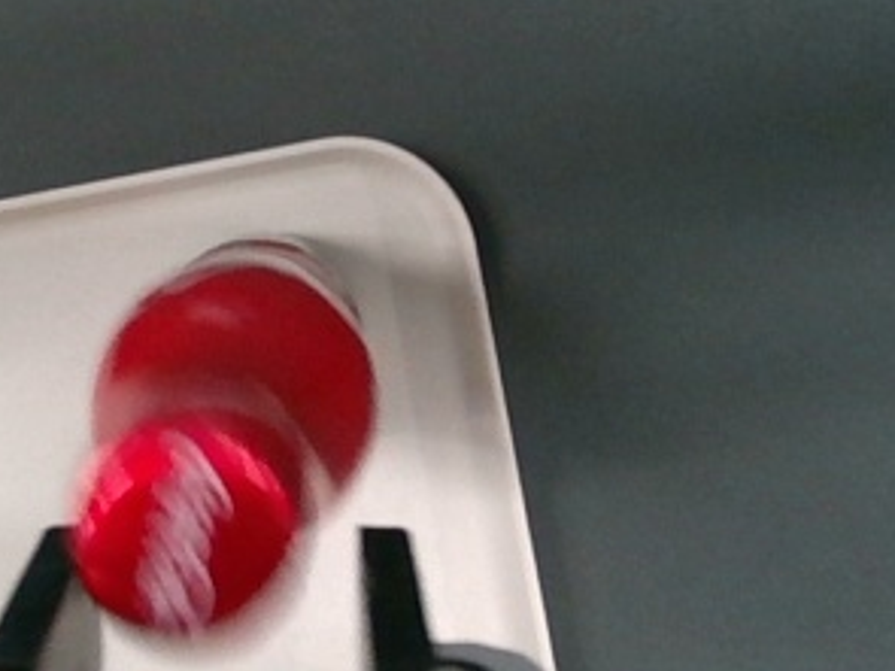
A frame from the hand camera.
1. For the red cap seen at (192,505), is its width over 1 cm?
Yes
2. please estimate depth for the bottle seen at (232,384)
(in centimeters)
16.4
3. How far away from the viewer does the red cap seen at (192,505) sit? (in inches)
5.4
